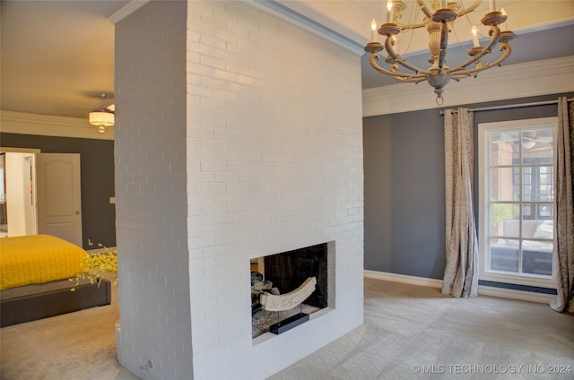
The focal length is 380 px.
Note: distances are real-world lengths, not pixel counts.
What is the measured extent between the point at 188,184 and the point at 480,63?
6.44ft

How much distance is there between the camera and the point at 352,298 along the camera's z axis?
3.50 meters

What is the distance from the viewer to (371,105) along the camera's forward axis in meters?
5.29

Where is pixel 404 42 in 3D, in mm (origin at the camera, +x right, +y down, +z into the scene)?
(1169, -1463, 3750)

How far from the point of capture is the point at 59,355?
121 inches

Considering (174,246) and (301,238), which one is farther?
(301,238)

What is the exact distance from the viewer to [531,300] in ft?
13.9

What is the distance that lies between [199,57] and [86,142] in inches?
236

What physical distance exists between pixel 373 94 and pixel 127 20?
3.47m

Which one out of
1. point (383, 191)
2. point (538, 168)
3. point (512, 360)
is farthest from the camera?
point (383, 191)

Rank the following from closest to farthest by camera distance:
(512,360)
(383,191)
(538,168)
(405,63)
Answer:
1. (405,63)
2. (512,360)
3. (538,168)
4. (383,191)

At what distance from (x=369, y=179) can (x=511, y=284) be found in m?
2.16

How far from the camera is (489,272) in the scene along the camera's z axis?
4531 mm

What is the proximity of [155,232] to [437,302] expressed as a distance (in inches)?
130

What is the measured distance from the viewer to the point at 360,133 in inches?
141

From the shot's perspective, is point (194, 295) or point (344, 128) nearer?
point (194, 295)

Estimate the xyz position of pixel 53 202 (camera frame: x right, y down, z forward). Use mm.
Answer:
(-4175, 232, 6758)

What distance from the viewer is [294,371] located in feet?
9.05

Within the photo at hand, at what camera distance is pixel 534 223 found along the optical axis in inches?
170

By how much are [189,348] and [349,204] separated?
1.85 meters

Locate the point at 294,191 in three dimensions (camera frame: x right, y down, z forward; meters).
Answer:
(0.06, 0.01, 2.86)

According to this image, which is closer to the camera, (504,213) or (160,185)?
(160,185)

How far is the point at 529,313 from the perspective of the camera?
3873 millimetres
